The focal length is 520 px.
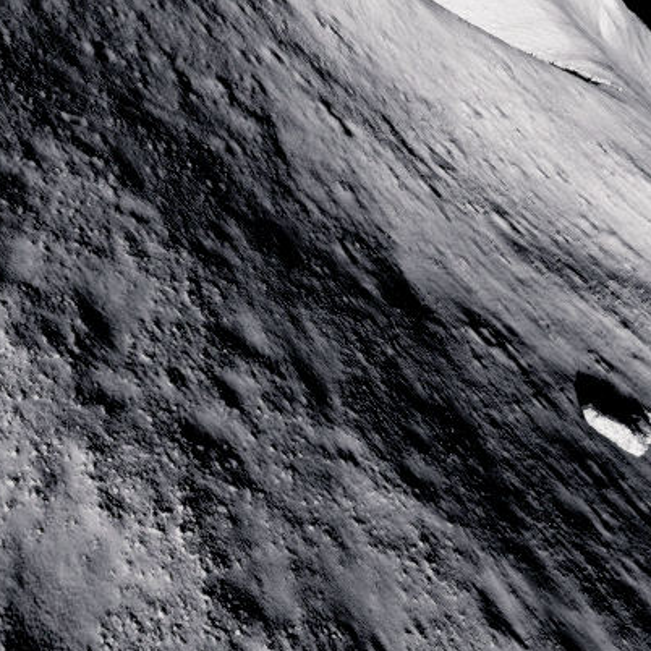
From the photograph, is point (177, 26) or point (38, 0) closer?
point (38, 0)

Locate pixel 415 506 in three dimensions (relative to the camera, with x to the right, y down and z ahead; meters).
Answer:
(1.44, 2.99, 9.45)

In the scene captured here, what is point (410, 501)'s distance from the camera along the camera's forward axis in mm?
9451

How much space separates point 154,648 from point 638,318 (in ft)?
78.8

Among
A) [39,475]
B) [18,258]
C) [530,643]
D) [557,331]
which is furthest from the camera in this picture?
[557,331]

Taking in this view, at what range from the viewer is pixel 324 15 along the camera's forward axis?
27977 mm

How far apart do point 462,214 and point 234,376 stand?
16407mm

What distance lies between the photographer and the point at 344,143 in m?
20.0

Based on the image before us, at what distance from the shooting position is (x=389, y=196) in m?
19.2

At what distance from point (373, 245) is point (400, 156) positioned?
8983mm

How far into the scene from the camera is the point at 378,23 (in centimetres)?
3193

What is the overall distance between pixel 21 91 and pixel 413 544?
37.0 feet

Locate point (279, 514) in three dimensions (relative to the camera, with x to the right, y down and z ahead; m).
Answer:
(-0.72, 2.65, 7.74)

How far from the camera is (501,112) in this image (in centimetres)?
3452

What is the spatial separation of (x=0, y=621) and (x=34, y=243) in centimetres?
525

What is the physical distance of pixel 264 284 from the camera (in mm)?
10977

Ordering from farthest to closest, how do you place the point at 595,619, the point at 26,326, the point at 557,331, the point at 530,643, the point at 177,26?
1. the point at 557,331
2. the point at 177,26
3. the point at 595,619
4. the point at 530,643
5. the point at 26,326

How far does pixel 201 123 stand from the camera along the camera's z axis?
13.6 m

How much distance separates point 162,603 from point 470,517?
5943mm

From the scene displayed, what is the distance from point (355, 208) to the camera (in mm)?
16717

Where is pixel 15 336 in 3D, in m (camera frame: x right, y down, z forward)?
(-4.32, 0.14, 6.79)

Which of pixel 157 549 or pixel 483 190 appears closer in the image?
pixel 157 549

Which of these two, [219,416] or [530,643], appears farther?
[530,643]
